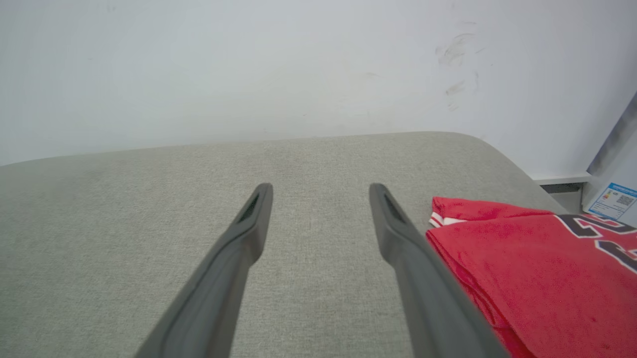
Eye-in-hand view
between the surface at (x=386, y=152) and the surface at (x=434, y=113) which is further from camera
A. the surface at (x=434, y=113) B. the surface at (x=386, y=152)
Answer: A. the surface at (x=434, y=113)
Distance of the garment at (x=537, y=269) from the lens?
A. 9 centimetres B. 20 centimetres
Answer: B. 20 centimetres
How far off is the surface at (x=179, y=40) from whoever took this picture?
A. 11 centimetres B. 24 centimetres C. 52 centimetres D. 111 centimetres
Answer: C. 52 centimetres
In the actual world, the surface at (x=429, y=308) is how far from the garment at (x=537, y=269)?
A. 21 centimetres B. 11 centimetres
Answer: A. 21 centimetres
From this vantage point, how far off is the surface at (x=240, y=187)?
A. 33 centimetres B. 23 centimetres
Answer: A. 33 centimetres
